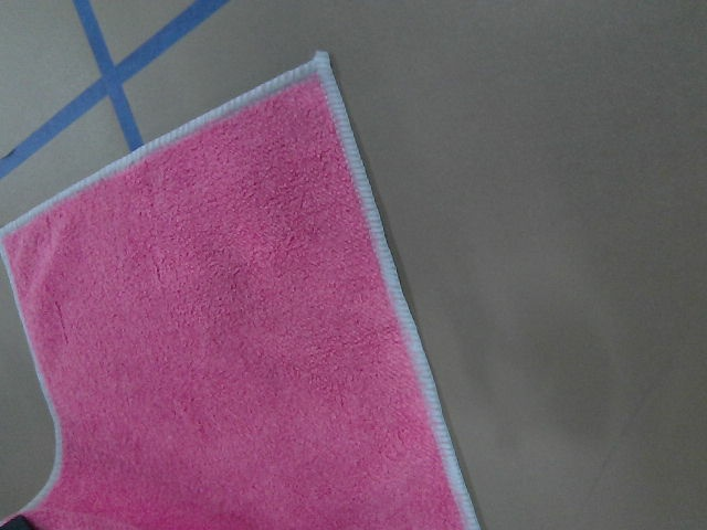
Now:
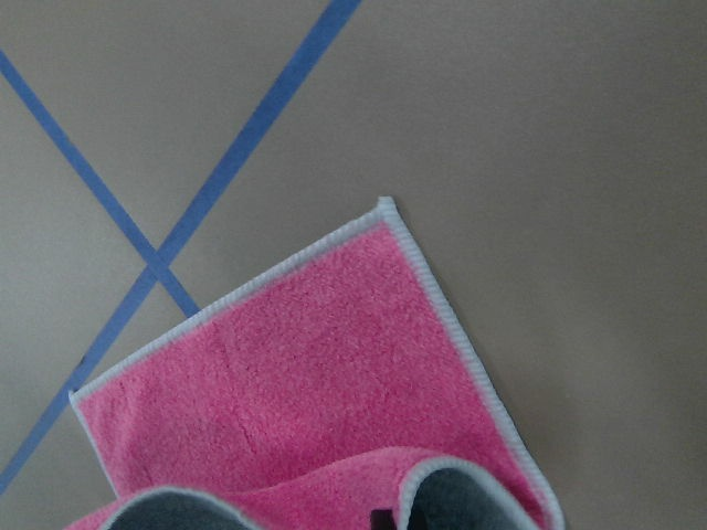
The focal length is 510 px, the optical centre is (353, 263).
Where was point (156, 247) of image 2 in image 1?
[115, 62]
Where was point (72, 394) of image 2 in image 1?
out of view
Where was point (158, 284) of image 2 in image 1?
[107, 98]
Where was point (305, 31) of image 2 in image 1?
out of view
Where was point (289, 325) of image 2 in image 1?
[219, 169]
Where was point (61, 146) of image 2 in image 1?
out of view
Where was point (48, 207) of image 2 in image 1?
out of view
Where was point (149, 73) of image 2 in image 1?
out of view
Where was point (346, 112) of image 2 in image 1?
out of view
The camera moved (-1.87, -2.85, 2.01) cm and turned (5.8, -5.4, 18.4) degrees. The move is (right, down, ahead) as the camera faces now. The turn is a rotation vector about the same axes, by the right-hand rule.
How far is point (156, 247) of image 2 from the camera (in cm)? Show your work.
In image 1: (115, 62)
Lens distortion: small
With the camera's turn undone = (115, 62) rotated by (-5.8, 5.4, -18.4) degrees = (137, 197)
Shift in y = 197 − 247 = -50 px
Pixels from centre = 197 − 263 = -66 px
Depth = (focal length × move down − pixels from centre × move ahead) ÷ shift = (510 × (-2.85) − (-66) × 2.01) ÷ (-50) = (-1453.5 − (-132.66)) ÷ (-50) = -1320.84 ÷ (-50) = 26.4 cm
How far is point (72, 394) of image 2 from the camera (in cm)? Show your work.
In image 1: out of view, so can't triangulate
Estimated depth ≈ 31.3 cm
